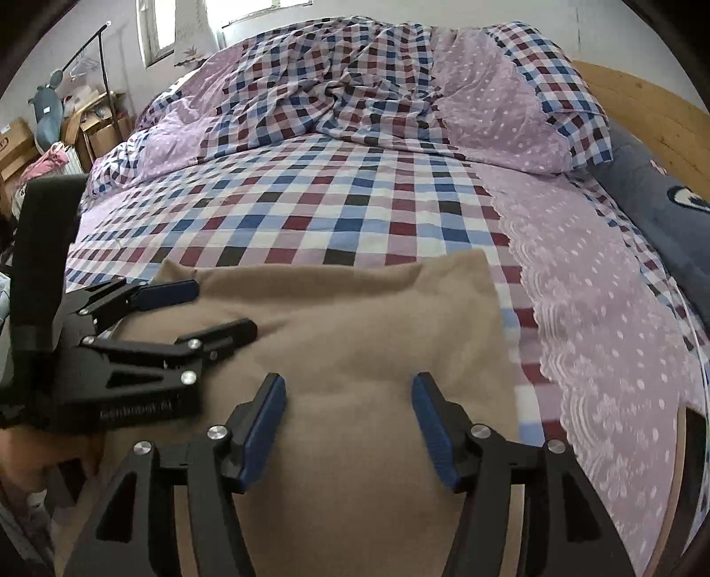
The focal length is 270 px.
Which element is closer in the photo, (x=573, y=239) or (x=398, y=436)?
(x=398, y=436)

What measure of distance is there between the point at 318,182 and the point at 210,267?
0.170 metres

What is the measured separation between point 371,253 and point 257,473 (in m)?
0.183

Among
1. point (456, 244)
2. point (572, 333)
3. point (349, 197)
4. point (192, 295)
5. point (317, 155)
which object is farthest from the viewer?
point (317, 155)

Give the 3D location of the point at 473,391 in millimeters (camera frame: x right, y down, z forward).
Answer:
(57, 39, 114)

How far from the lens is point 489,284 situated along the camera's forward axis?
0.152 metres

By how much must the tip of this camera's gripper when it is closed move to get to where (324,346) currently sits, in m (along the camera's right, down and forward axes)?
(-0.014, -0.017, 0.009)

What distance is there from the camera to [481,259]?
164 millimetres

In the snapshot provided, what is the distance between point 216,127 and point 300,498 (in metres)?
0.679

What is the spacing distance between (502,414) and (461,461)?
0.055 m

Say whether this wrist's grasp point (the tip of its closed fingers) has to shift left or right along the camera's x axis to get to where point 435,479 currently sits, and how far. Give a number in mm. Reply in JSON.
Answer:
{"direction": "right", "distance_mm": 33}

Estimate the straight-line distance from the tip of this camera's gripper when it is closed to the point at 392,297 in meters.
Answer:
0.062

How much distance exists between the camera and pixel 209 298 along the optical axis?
0.189 meters

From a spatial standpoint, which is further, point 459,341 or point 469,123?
point 469,123

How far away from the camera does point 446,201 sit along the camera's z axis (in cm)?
27.1

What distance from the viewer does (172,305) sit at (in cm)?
18.1

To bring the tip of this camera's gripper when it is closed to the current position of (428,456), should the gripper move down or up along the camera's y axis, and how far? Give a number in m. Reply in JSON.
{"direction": "down", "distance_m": 0.023}

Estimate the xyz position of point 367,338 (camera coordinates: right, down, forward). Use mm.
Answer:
(9, 15, 137)

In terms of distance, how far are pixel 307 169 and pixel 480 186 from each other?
0.232 meters

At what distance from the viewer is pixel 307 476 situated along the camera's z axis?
0.302 feet

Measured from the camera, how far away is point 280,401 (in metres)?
0.109

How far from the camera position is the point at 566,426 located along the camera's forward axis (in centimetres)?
10.1

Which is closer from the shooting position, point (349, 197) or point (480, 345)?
point (480, 345)

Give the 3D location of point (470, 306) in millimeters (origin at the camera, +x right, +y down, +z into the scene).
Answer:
(68, -1, 144)

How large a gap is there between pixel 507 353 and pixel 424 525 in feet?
0.308

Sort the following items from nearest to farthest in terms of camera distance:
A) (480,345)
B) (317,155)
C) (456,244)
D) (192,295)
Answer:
(480,345) < (192,295) < (456,244) < (317,155)

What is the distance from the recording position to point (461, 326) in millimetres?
137
